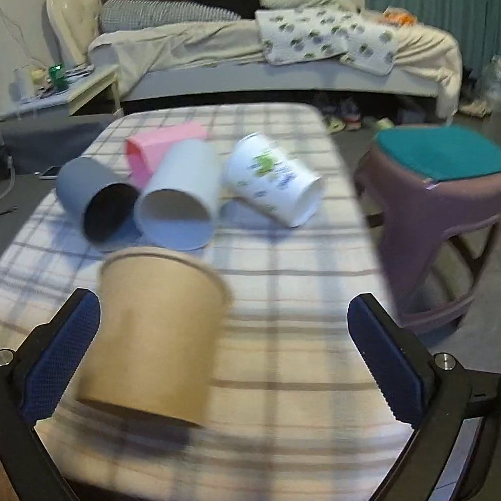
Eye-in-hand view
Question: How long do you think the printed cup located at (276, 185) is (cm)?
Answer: 10.2 centimetres

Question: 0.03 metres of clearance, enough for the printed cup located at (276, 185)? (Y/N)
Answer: N

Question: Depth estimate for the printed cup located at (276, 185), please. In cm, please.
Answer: 27.6 centimetres

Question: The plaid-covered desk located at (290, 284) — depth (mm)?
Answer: 246 millimetres

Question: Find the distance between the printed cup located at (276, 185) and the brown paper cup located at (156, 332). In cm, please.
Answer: 17.6 centimetres

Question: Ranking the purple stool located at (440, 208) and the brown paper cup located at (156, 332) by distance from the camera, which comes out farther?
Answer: the purple stool

